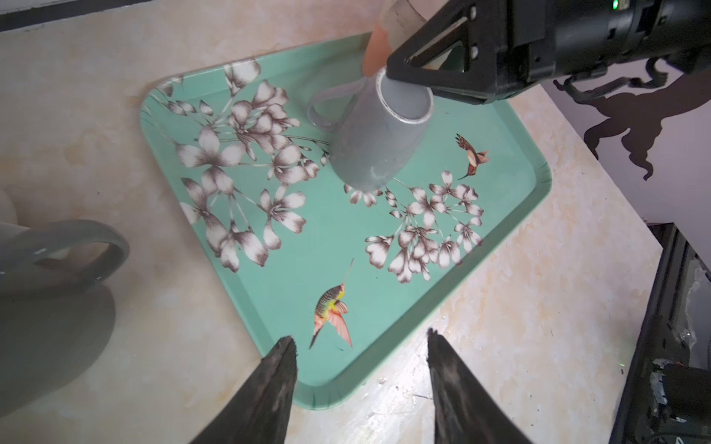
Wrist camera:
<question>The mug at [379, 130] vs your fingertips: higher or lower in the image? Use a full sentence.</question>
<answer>The mug at [379, 130] is higher in the image.</answer>
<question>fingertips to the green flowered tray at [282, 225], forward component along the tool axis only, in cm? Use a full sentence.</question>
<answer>Counting only the direction the gripper points, the green flowered tray at [282, 225] is ahead of the jaw tips by 14.8 centimetres.</answer>
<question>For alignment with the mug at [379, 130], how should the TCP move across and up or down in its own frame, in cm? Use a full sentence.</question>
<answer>The sideways and vertical offset from the gripper's axis to the mug at [379, 130] is 1.7 centimetres right and 5.2 centimetres up.</answer>
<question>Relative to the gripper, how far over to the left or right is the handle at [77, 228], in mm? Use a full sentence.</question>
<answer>To be in line with the handle at [77, 228], the fingertips should slide 141 millimetres left.</answer>
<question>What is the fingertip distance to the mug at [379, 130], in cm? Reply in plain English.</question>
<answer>Straight-line range from the fingertips to the mug at [379, 130]: 16.0 centimetres.</answer>
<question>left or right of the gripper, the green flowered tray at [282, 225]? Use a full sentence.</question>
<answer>Measured against the claw, the green flowered tray at [282, 225] lies left.</answer>
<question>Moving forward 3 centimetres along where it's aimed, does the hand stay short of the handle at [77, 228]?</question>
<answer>Yes</answer>
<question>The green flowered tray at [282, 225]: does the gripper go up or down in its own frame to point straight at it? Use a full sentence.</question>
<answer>To aim directly at the green flowered tray at [282, 225], the end effector must shift, in its own frame, down.</answer>
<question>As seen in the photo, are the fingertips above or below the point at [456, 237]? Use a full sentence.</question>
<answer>In the photo, the fingertips are below the point at [456, 237].</answer>
